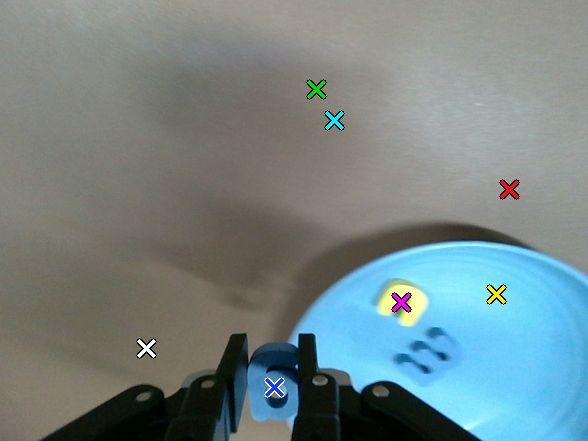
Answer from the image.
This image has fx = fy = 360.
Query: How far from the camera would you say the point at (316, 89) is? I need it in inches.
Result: 7.4
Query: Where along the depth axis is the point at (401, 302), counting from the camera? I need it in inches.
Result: 8.4
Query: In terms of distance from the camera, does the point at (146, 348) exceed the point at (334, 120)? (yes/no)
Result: yes
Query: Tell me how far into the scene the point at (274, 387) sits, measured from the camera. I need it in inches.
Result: 6.3
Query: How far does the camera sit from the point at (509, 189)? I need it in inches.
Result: 7.5
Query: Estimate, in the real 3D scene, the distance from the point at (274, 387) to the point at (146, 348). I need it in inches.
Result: 5.4
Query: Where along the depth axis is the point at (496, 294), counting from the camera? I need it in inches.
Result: 8.1
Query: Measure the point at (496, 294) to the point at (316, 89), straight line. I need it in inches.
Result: 6.1
